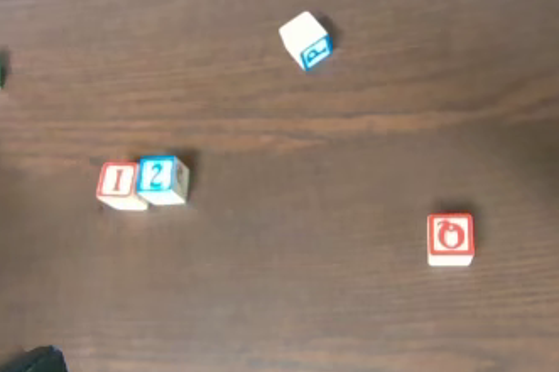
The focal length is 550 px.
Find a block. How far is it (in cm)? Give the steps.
Location: (304, 36)
Opposite edges: (292, 21), (320, 59)
Span in the image = sqrt((320 - 292)**2 + (59 - 21)**2) = 47 px
True span ~ 3.9 cm
Depth = focal length * true span / span in the image = 550 * 3.9 / 47 = 45.6 cm
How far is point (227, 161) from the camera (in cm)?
45.6
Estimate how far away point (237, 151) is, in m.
0.458
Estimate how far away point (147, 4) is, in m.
0.527
